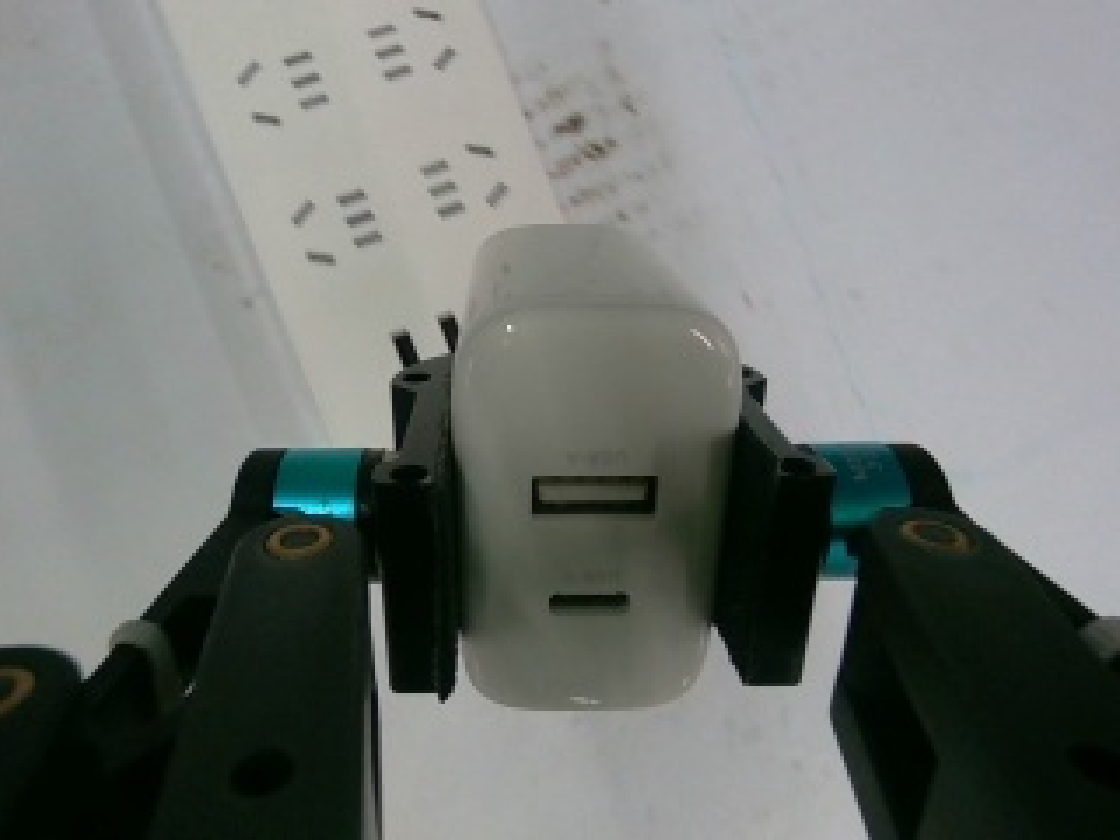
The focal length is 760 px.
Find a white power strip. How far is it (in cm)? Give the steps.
Pixel: (365, 120)
Edge pixels: (250, 229), (524, 123)
Apparent span = √((524 − 250)² + (229 − 123)²) = 294 px
Actual span ≈ 8.4 cm
Depth = focal length × actual span / apparent span = 760 × 8.4 / 294 = 21.7 cm
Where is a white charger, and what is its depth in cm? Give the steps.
Pixel: (596, 393)
Edge pixels: (460, 467), (726, 467)
Apparent span = 726 − 460 = 266 px
Actual span ≈ 3.1 cm
Depth = focal length × actual span / apparent span = 760 × 3.1 / 266 = 8.9 cm
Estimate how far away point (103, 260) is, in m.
0.235
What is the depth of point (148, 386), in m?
0.237
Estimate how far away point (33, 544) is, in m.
0.233
